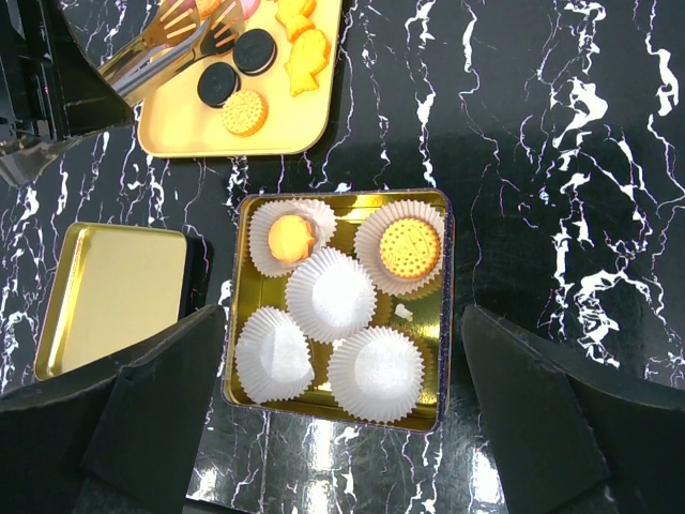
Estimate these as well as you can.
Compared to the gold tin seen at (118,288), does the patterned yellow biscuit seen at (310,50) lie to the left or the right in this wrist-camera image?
right

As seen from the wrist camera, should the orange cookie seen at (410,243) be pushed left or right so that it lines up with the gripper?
left

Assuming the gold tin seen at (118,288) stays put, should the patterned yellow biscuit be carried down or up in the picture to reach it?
down

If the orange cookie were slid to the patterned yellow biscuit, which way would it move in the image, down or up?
up

